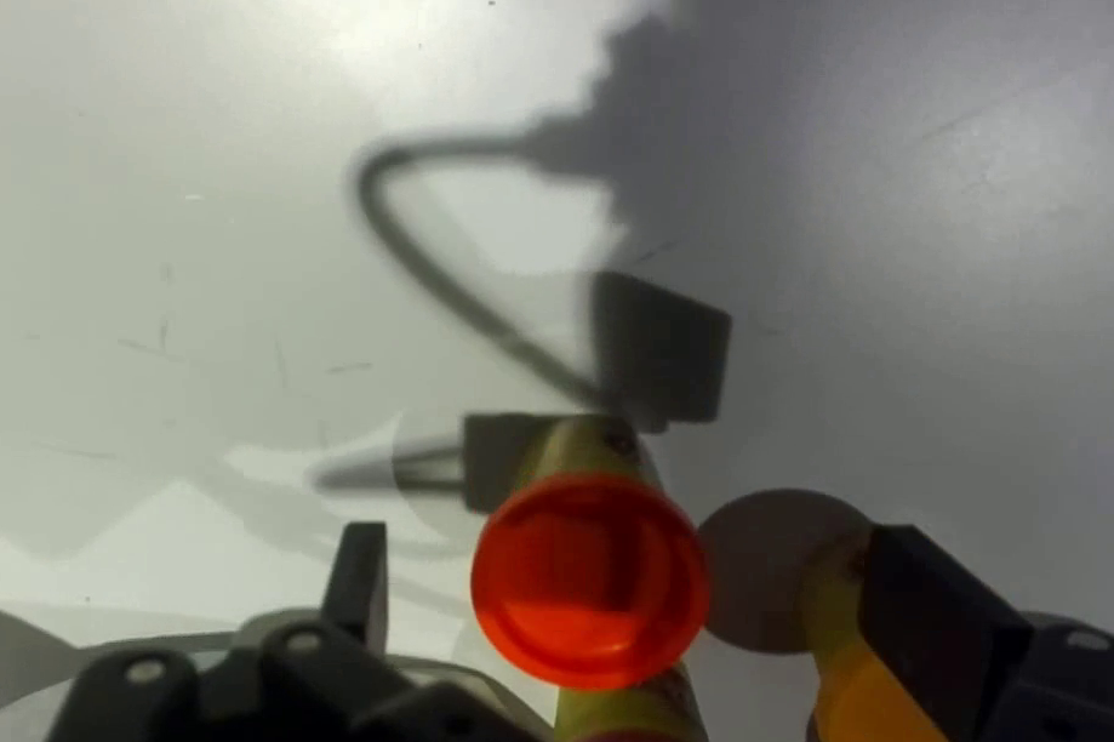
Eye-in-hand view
Before the grasp: does the red lid at (588, 558) fit within a 4 inches grip aperture? Answer: Yes.
Estimate depth: the red lid at (588, 558). Use a full sentence. Answer: The estimated depth of the red lid at (588, 558) from the camera is 7.5 inches.
